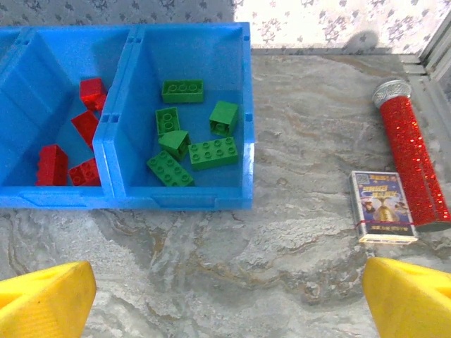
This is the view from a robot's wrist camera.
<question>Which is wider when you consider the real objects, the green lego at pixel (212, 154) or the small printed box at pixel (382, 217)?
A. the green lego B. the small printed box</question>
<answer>B</answer>
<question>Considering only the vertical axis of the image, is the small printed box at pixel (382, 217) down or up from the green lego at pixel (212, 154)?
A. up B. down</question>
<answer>B</answer>
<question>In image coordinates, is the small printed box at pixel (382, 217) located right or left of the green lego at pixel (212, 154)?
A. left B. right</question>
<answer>B</answer>
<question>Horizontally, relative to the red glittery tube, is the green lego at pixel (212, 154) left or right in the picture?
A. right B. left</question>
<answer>B</answer>
